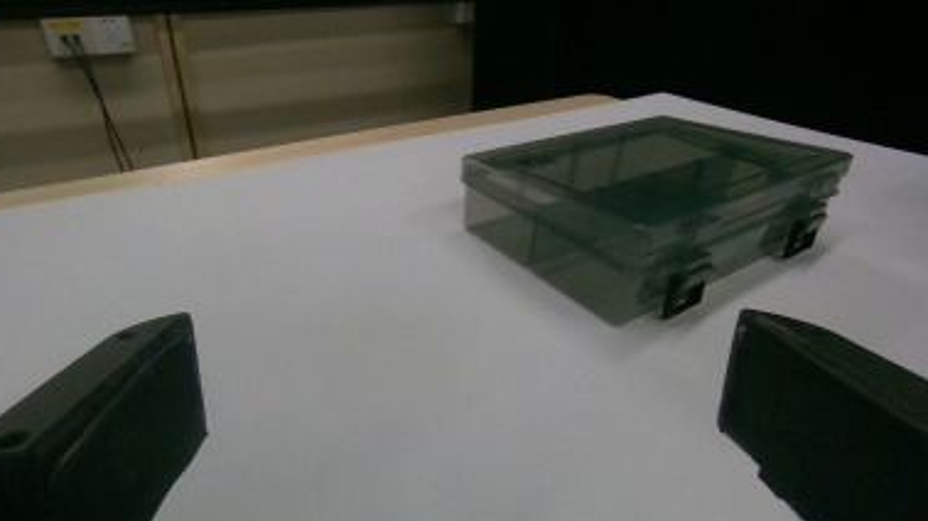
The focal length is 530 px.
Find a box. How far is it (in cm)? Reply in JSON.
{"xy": [565, 202], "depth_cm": 26.5}
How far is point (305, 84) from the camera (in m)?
1.59
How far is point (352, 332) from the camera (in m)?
0.26
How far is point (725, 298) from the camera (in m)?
0.29
